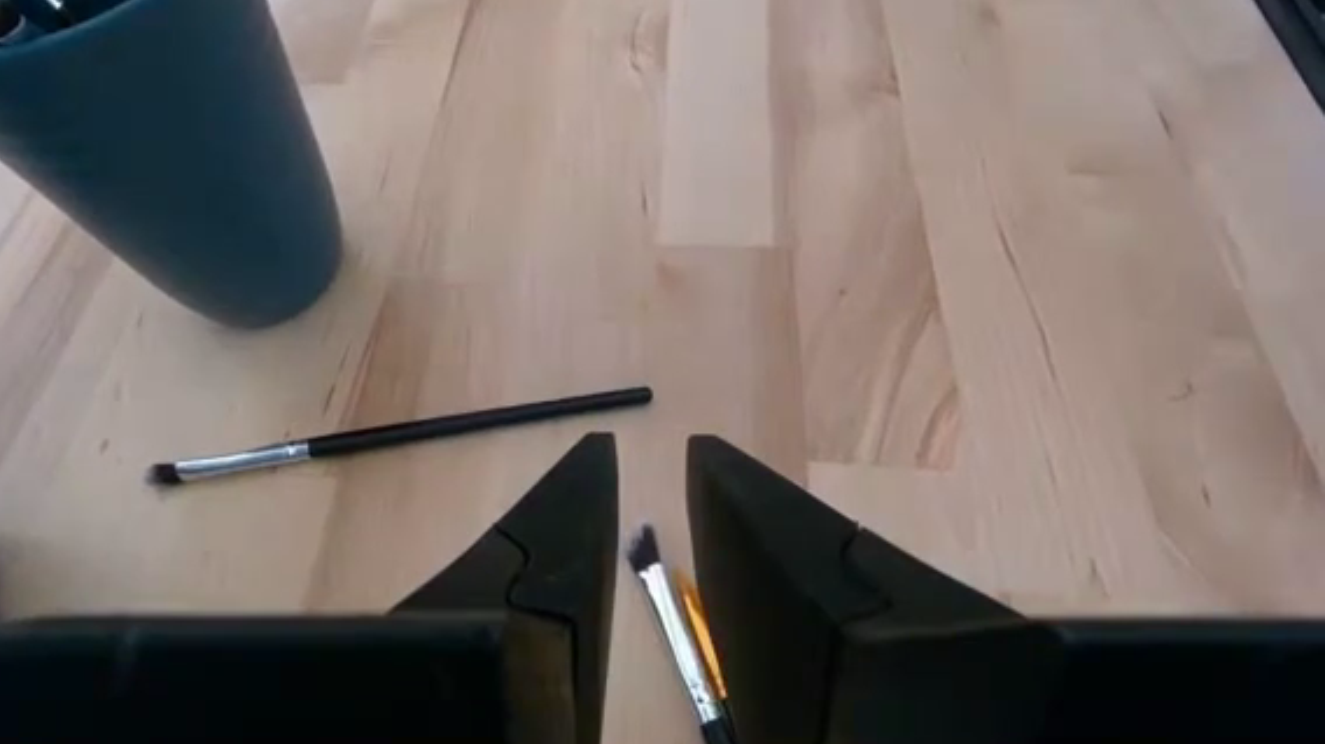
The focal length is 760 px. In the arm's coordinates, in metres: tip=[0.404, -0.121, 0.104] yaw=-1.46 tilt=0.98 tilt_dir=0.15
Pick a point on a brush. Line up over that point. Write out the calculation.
Brush: pixel (404, 432)
Spot straight below the gripper: (644, 660)
Offset right in the picture ~ -0.072 m
Offset up in the picture ~ 0.066 m
Picture right, in the arm's axes = (cos(yaw), sin(yaw)) = (cos(-1.46), sin(-1.46)) = (0.111, -0.994)
Picture up, in the arm's axes = (-sin(yaw), cos(yaw)) = (0.994, 0.111)
Move = offset right * picture right + offset up * picture up = -0.072 * (0.111, -0.994) + 0.066 * (0.994, 0.111) = (0.058, 0.079) m
Target = tip + move = (0.404, -0.121) + (0.058, 0.079) = (0.462, -0.042) m
Length of the move = sqrt(0.058**2 + 0.079**2) = 0.098 m
Lined up already (within 0.02 m)? 0.098 >= 0.02, so no
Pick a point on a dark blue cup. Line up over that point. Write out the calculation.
Dark blue cup: pixel (113, 127)
Spot straight below the gripper: (644, 660)
Offset right in the picture ~ -0.121 m
Offset up in the picture ~ 0.094 m
Picture right, in the arm's axes = (cos(yaw), sin(yaw)) = (cos(-1.46), sin(-1.46)) = (0.111, -0.994)
Picture up, in the arm's axes = (-sin(yaw), cos(yaw)) = (0.994, 0.111)
Move = offset right * picture right + offset up * picture up = -0.121 * (0.111, -0.994) + 0.094 * (0.994, 0.111) = (0.080, 0.131) m
Target = tip + move = (0.404, -0.121) + (0.080, 0.131) = (0.484, 0.010) m
Length of the move = sqrt(0.080**2 + 0.131**2) = 0.153 m
Lined up already (within 0.02 m)? 0.153 >= 0.02, so no
